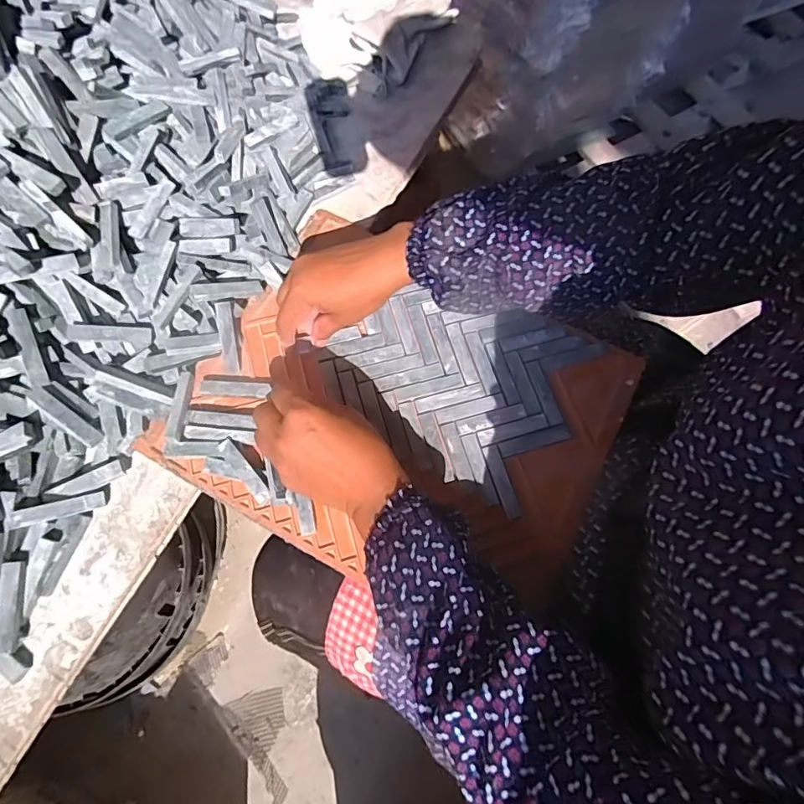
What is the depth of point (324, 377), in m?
0.43
